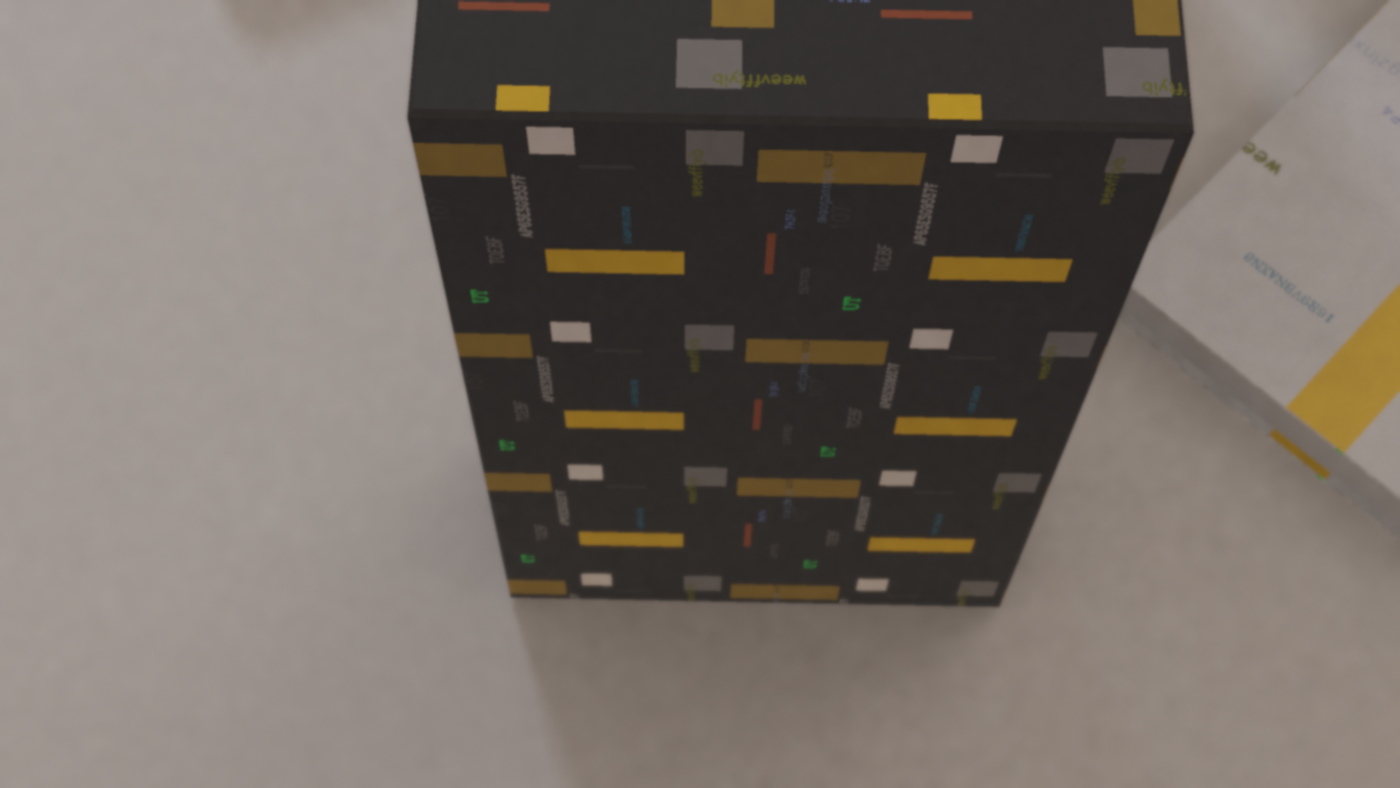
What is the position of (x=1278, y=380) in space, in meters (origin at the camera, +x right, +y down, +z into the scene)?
(0.113, -0.003, 0.416)

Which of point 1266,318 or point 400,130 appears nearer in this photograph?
point 1266,318

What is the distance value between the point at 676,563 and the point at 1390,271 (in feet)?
0.516

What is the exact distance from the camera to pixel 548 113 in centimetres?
25.4

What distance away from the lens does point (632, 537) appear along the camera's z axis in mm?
379

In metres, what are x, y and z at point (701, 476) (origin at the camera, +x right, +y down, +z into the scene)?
(0.000, 0.014, 0.353)

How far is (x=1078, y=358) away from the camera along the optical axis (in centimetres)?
31.0

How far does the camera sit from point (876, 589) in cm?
40.2

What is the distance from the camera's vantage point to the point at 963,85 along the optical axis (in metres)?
0.256

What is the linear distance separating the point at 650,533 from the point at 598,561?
1.8 cm

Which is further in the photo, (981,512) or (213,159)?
(213,159)

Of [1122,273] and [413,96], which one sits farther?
[1122,273]

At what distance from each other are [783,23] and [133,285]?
221mm

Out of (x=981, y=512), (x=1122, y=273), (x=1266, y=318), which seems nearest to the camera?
(x=1122, y=273)

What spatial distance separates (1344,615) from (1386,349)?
0.175 ft

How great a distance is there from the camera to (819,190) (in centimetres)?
26.8

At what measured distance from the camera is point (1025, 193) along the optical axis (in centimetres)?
26.8

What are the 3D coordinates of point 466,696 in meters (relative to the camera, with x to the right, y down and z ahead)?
(-0.044, 0.057, 0.402)

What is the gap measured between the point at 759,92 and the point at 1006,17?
3.2 centimetres

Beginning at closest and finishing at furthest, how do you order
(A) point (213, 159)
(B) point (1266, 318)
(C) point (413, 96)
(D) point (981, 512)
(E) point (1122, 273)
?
(C) point (413, 96) → (E) point (1122, 273) → (D) point (981, 512) → (B) point (1266, 318) → (A) point (213, 159)

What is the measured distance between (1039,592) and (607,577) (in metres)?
0.084

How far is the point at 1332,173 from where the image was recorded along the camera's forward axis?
0.436m

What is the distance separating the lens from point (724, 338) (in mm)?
307
